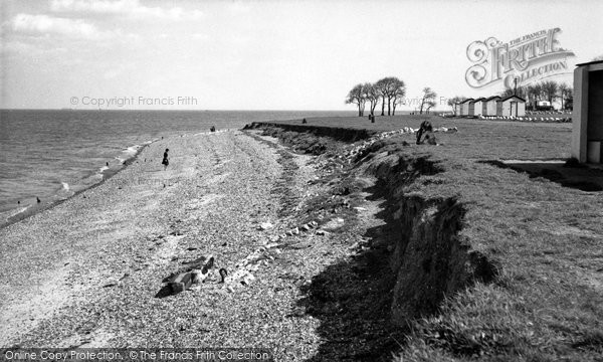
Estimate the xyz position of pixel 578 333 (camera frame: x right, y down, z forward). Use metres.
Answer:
(3.81, 2.10, 6.74)

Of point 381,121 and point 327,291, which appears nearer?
point 327,291

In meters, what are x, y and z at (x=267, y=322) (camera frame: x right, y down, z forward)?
(-0.92, 3.87, 13.40)

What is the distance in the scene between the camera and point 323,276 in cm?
1623

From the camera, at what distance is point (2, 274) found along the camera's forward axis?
20.7 meters

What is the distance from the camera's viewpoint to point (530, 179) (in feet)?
57.1

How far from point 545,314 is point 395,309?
17.8 feet

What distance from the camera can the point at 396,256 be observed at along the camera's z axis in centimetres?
1564

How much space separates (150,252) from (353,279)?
10359 mm

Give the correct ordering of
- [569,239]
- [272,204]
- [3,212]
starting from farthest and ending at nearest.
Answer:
[3,212], [272,204], [569,239]

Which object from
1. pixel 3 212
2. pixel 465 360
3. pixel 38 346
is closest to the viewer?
pixel 465 360

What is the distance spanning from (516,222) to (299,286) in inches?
273

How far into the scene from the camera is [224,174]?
44.2 m

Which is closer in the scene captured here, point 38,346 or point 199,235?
point 38,346

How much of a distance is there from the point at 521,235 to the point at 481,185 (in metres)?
5.56

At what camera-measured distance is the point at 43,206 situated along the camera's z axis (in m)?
36.4

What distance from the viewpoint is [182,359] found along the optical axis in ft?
39.4

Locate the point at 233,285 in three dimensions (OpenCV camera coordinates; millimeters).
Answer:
(-2263, 3471, 16328)

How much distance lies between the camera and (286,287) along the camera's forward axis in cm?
1568

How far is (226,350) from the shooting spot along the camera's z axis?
12.2 meters

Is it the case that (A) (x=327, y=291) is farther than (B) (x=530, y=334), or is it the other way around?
(A) (x=327, y=291)

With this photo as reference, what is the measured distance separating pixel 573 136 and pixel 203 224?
18165mm

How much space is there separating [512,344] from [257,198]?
2531cm
